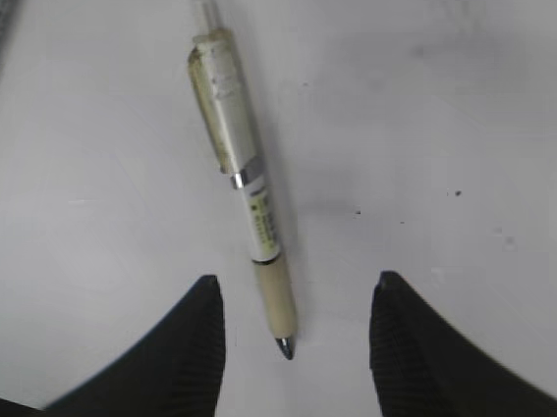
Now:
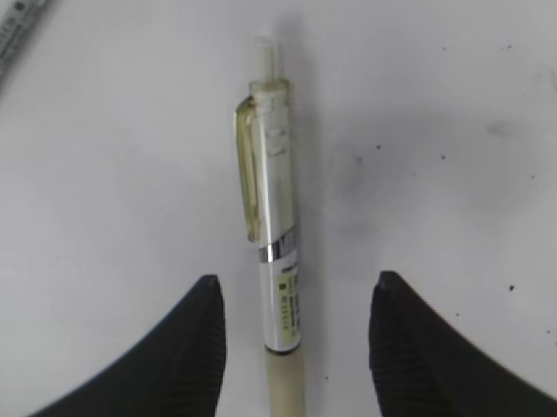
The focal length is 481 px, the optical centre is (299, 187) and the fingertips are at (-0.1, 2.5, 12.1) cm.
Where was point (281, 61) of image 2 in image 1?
[216, 12]
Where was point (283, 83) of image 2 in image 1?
[221, 33]
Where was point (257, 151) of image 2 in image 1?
[210, 95]
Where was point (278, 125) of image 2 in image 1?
[223, 70]
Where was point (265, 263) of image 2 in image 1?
[237, 189]
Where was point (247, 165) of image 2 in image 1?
[206, 107]
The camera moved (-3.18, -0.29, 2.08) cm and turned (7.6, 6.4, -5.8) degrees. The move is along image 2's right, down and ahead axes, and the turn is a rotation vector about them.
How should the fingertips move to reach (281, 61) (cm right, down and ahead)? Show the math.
Same point in image 1: (216, 12)
Lens distortion: small
Corrected for the turn = (216, 12) rotated by (-7.6, -6.4, 5.8) degrees = (179, 68)
Disparity in x = 179 - 281 = -102 px
Pixels from centre = 179 - 299 = -120 px
Depth = (focal length × move right - pixels from centre × move ahead) / disparity = (481 × (-3.18) - (-120) × 2.08) / (-102) = (-1529.58 - (-249.6)) / (-102) = -1279.98 / (-102) = 12.5 cm
Right of the camera = (x - centre x) × depth / focal length = (281 - 299) × 12.5 / 481 = -0.5 cm
Down from the camera = (y - centre y) × depth / focal length = (61 - 187) × 12.5 / 481 = -3.3 cm
From the fingertips = (right, down, depth) - fingertips = (-0.5, -3.3, 12.5) - (-0.1, 2.5, 12.1) = (-0.4, -5.8, 0.4) cm
Between the fingers? no
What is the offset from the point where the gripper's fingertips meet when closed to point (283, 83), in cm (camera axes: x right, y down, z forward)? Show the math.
Same point in image 1: (221, 33)
Lens distortion: small
Corrected for the turn = (221, 33) rotated by (-7.6, -6.4, 5.8) degrees = (181, 89)
Disparity in x = 181 - 283 = -102 px
Pixels from centre = 181 - 299 = -118 px
Depth = (focal length × move right - pixels from centre × move ahead) / disparity = (481 × (-3.18) - (-118) × 2.08) / (-102) = (-1529.58 - (-245.44)) / (-102) = -1284.14 / (-102) = 12.6 cm
Right of the camera = (x - centre x) × depth / focal length = (283 - 299) × 12.6 / 481 = -0.4 cm
Down from the camera = (y - centre y) × depth / focal length = (83 - 187) × 12.6 / 481 = -2.7 cm
From the fingertips = (right, down, depth) - fingertips = (-0.4, -2.7, 12.6) - (-0.1, 2.5, 12.1) = (-0.3, -5.2, 0.5) cm
Between the fingers? no
